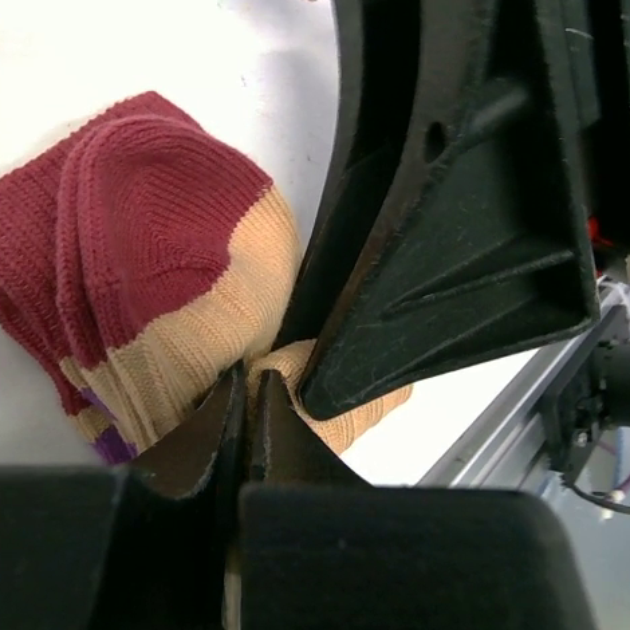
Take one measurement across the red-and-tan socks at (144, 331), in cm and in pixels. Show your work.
Actual span ~ 7.6 cm
Opposite edges: (57, 389), (295, 232)
Span in pixels = sqrt((295 - 57)**2 + (389 - 232)**2) = 285 px
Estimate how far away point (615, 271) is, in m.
0.13
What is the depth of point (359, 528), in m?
0.03
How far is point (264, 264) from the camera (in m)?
0.14
